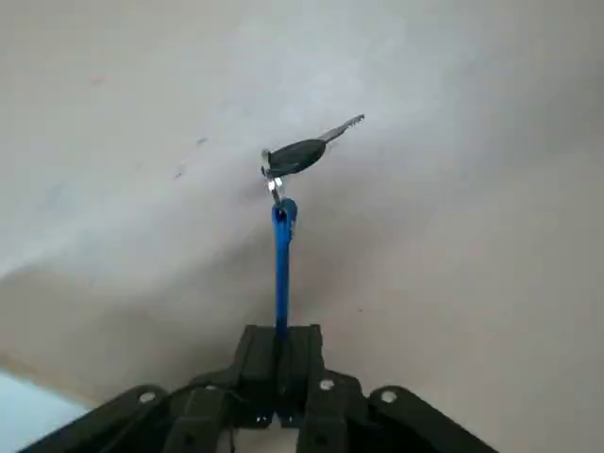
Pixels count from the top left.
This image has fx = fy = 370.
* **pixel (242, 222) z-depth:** 344 millimetres
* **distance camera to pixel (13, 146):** 330 millimetres
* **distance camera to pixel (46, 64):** 312 millimetres
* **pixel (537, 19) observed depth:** 297 millimetres
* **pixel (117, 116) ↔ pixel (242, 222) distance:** 144 millimetres
